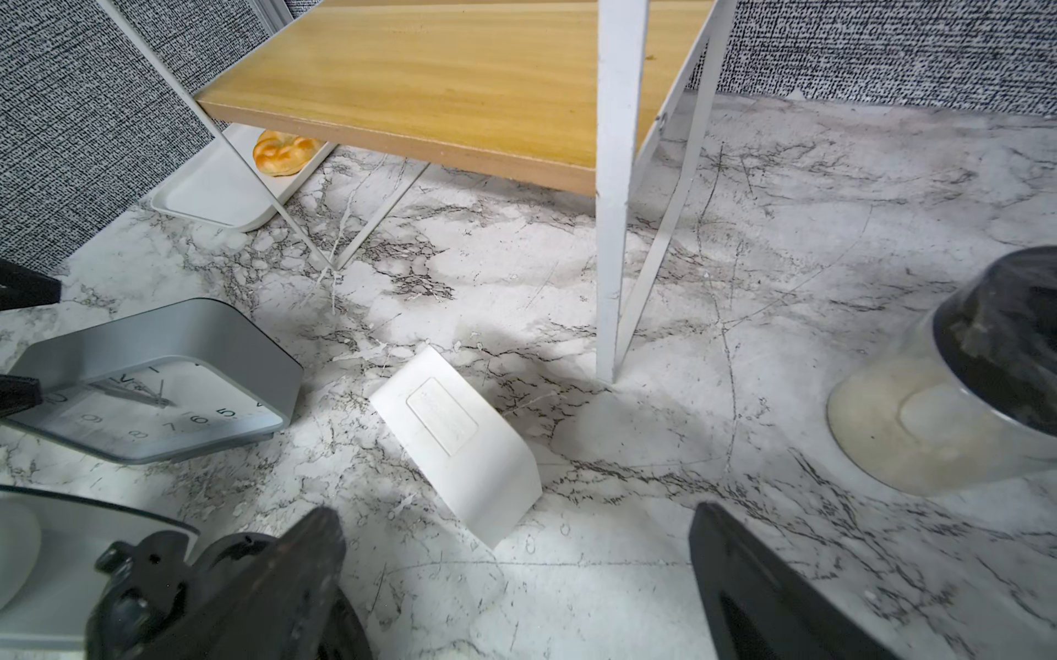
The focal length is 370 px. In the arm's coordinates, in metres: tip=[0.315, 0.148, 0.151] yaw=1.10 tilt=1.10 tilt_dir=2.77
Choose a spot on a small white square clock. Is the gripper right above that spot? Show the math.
Small white square clock: pixel (458, 447)
Going straight down, the gripper lands at: (563, 572)
Gap right in the image ~ -0.037 m
Gap up in the image ~ 0.040 m
Image right, in the arm's axes = (cos(yaw), sin(yaw)) = (cos(1.10), sin(1.10)) = (0.454, 0.891)
Image up, in the arm's axes = (-sin(yaw), cos(yaw)) = (-0.891, 0.454)
Move = gap right * image right + gap up * image up = -0.037 * (0.454, 0.891) + 0.040 * (-0.891, 0.454) = (-0.052, -0.015) m
Goal = tip + move = (0.315, 0.148) + (-0.052, -0.015) = (0.263, 0.133) m
Length of the move = sqrt((-0.052)**2 + (-0.015)**2) = 0.054 m
Lined up (within 0.02 m)? 0.054 >= 0.02, so no
